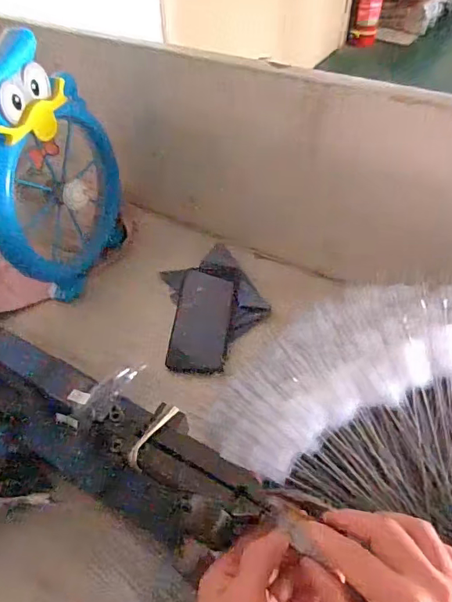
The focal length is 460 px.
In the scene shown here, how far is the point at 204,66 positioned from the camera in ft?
1.863

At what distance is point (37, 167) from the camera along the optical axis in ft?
1.863

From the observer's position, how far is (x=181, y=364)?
59.1cm

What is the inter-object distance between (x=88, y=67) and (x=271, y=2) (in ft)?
5.589

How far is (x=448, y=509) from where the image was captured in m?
0.427

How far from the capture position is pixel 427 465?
0.424 meters

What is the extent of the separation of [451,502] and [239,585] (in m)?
0.244

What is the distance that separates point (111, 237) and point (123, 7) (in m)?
1.077

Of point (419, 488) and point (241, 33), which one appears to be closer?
point (419, 488)

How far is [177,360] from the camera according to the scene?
594 millimetres

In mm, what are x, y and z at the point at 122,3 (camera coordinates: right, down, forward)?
(-313, -893, 1421)

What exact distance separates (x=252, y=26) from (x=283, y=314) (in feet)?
6.189

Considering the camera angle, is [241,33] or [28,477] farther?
[241,33]

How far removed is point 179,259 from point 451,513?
47.2 cm

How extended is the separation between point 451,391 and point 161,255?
0.454m

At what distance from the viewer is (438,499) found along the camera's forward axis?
1.397 feet

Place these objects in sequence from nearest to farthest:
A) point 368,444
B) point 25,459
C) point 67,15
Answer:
point 368,444 < point 25,459 < point 67,15

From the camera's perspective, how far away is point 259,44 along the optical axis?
2.137 m

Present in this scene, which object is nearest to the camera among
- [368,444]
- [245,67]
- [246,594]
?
[246,594]

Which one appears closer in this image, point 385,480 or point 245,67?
point 385,480

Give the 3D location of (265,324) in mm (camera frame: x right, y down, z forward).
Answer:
(49, 31, 590)

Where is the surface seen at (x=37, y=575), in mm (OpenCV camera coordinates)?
(-197, 287, 460)

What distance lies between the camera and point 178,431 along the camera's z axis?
371mm
